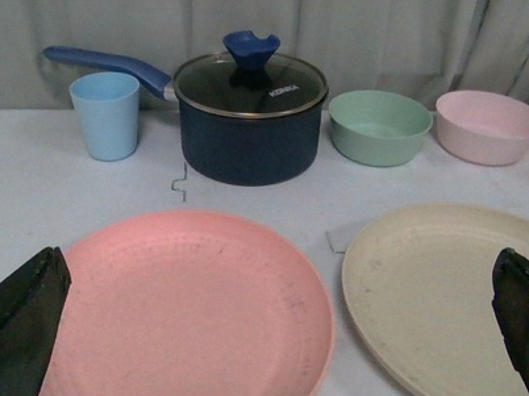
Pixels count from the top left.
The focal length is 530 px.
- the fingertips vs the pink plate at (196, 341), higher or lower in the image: Higher.
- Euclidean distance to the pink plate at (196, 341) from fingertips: 320 millimeters.
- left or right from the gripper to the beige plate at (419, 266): Right.
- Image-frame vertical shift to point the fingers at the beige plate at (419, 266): Down.
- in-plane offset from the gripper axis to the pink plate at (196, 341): Left 27 millimeters / down 257 millimeters.
